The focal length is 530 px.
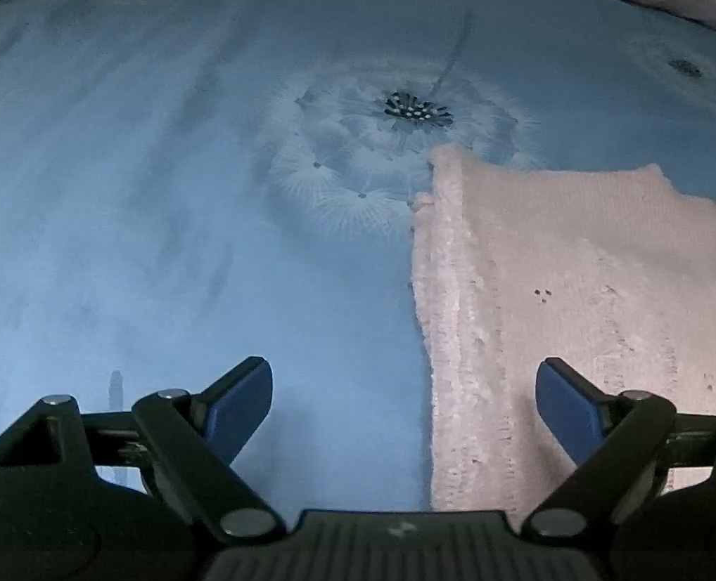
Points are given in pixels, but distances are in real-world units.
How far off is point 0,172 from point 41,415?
0.866 feet

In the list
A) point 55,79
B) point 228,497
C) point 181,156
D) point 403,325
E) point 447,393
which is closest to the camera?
point 228,497

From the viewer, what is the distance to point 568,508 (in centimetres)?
6.5

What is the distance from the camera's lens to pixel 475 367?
0.19 m

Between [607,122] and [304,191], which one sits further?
[607,122]

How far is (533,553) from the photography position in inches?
2.20

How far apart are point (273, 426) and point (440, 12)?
1.338ft

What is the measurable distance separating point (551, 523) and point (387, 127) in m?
0.28

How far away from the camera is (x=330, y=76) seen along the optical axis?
34.8 cm

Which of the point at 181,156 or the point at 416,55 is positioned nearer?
the point at 181,156

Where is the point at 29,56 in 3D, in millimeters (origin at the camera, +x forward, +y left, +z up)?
(351, 287, 189)

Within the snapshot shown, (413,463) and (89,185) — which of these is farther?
(89,185)

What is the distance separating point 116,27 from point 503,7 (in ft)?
1.24

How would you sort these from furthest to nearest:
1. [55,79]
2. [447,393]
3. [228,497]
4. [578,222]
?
[55,79], [578,222], [447,393], [228,497]

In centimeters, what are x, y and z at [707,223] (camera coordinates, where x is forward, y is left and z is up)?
(27.2, -21.6, 3.8)

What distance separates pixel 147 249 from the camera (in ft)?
0.81

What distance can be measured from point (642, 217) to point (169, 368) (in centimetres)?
25.9

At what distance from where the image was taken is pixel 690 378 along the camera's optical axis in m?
0.18

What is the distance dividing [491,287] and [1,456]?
0.19m

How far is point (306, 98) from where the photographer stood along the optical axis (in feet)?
1.07

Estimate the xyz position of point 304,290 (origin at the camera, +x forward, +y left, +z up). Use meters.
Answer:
(0.238, 0.024, 0.000)

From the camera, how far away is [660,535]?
0.05 metres

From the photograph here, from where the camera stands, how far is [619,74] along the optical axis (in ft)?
1.33
